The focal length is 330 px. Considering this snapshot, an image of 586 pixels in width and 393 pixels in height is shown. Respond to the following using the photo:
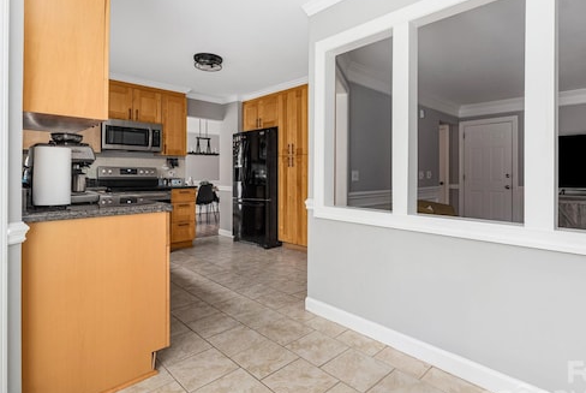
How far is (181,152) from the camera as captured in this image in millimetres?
5262

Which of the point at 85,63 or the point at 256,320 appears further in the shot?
the point at 256,320

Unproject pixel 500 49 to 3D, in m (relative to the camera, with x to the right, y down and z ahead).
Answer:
(2.17, -1.54, 3.26)

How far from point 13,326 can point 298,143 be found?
386cm

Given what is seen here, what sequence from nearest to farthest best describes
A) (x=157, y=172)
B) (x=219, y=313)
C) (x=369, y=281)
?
1. (x=369, y=281)
2. (x=219, y=313)
3. (x=157, y=172)

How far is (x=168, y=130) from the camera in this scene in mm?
5082

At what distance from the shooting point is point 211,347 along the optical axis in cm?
226

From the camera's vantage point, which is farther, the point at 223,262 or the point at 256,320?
the point at 223,262

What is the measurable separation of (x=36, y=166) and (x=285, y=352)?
5.75ft

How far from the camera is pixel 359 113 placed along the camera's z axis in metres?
4.24

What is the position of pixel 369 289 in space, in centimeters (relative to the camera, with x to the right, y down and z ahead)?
(54, 65, 236)

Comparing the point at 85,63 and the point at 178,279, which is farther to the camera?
the point at 178,279

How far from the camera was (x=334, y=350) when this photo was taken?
2198 millimetres

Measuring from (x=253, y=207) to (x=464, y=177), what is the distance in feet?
13.6

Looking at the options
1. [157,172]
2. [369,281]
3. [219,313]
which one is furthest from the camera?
[157,172]

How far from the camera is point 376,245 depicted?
230 cm

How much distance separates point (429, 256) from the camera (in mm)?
1994

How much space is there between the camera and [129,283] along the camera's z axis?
1831 millimetres

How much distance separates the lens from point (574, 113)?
4.89 metres

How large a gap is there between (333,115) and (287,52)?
1.51 m

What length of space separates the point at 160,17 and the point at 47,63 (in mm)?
1670

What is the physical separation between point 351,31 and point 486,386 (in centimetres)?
235

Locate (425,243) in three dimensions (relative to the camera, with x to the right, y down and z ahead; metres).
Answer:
(0.82, 0.28, 2.01)
